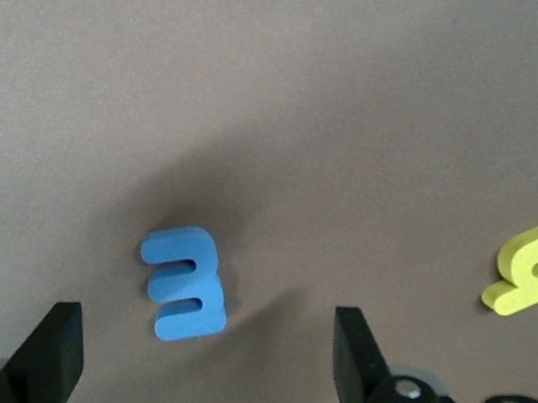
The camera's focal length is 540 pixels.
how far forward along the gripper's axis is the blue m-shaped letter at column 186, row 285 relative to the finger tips That'd be 1.1 centimetres.
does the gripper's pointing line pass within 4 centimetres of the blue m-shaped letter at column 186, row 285 yes
